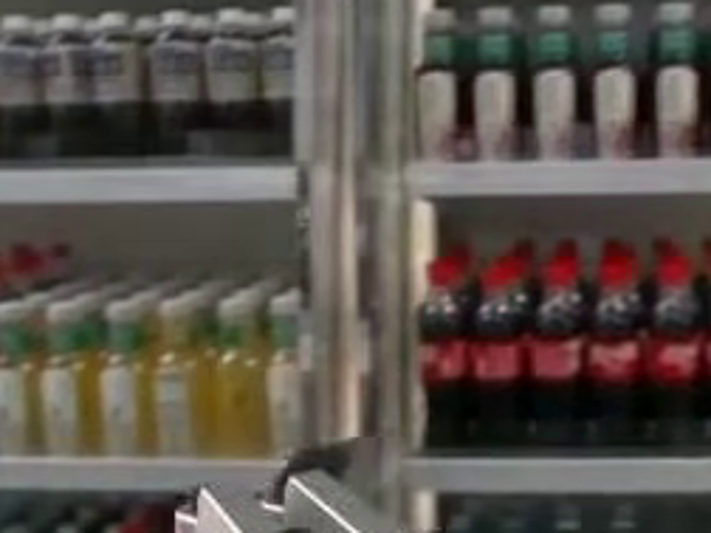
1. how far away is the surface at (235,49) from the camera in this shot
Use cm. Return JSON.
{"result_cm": 125.0}
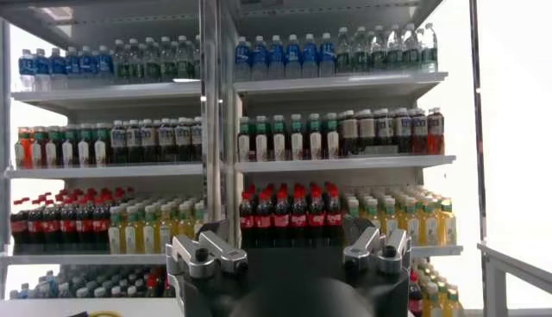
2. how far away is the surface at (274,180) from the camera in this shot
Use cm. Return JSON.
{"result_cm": 149.2}
